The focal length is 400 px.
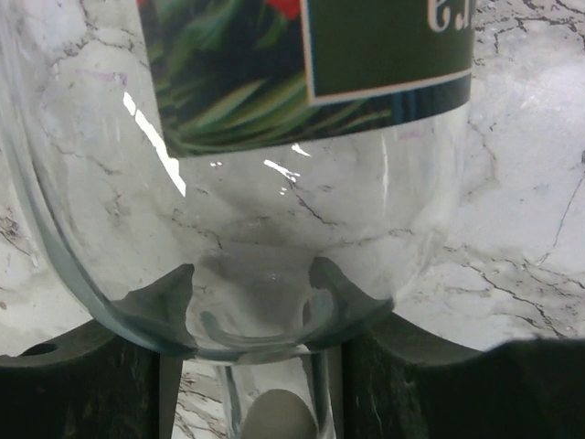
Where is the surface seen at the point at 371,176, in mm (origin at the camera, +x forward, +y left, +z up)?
(129, -25, 14)

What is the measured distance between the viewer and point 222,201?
13.5 centimetres

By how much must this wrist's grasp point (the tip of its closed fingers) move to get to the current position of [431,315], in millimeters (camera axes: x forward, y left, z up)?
(5, -67, -17)

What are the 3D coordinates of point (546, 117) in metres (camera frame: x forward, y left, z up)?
(0.125, -0.077, 0.031)

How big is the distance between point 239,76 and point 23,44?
0.10 metres

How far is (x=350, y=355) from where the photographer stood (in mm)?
82

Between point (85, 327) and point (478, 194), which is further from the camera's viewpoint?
point (478, 194)

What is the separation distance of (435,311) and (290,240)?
2.49 inches

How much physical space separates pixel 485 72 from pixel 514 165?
0.03m

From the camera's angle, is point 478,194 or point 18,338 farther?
point 18,338

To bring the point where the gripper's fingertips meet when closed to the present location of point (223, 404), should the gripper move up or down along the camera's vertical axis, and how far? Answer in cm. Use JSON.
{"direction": "down", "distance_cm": 6.7}

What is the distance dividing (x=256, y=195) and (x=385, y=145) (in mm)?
44

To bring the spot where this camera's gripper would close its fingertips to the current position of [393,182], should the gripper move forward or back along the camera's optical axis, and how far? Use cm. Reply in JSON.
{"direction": "back", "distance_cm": 1.9}

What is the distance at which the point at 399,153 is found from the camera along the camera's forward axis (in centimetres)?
12.6

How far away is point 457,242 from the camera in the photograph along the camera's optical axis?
0.14 metres

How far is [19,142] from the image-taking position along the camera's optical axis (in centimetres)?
14.4

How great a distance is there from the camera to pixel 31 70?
13.2 cm

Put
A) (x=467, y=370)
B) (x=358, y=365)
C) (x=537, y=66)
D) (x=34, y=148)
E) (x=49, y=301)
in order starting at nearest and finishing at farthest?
(x=467, y=370)
(x=358, y=365)
(x=537, y=66)
(x=34, y=148)
(x=49, y=301)

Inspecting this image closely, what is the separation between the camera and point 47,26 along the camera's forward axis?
12.5 centimetres

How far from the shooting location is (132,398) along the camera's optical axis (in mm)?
77

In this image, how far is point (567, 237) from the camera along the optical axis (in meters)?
0.14

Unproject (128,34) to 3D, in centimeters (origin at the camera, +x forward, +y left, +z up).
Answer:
(12.2, 5.2, 5.8)

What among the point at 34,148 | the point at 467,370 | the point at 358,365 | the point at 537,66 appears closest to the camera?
the point at 467,370

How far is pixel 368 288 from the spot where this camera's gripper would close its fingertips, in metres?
0.04

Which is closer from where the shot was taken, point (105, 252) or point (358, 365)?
point (358, 365)

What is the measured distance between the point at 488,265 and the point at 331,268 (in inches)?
2.20

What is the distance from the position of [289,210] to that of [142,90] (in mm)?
62
